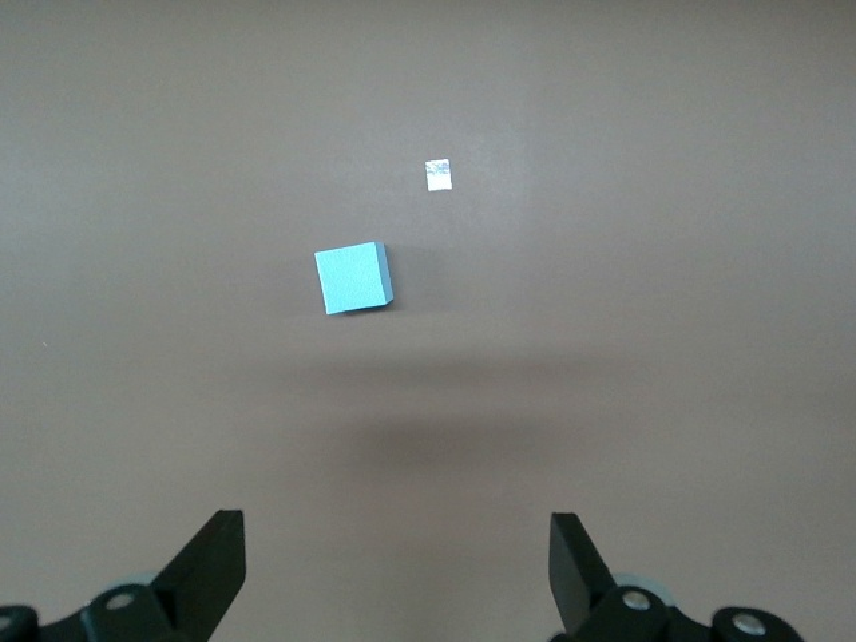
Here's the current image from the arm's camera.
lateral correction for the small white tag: Right.
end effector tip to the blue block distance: 354 millimetres.
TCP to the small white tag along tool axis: 379 millimetres.
